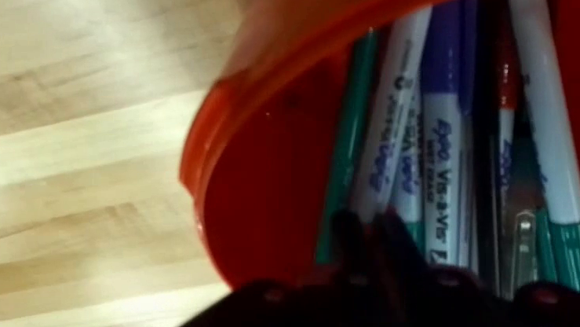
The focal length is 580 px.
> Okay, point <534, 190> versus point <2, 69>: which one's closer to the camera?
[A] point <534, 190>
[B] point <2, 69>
A
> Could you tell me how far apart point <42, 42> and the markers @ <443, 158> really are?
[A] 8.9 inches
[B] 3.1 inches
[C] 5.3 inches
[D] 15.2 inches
C
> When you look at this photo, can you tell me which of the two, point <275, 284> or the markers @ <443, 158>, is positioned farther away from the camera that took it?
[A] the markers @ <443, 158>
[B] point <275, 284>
A
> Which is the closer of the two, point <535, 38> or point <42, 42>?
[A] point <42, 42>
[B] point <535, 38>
B
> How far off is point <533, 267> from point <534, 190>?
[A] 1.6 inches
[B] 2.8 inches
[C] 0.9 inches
C
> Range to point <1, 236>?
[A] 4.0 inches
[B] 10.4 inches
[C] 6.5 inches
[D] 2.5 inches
B
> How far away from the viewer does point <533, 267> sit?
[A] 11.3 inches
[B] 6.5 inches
B
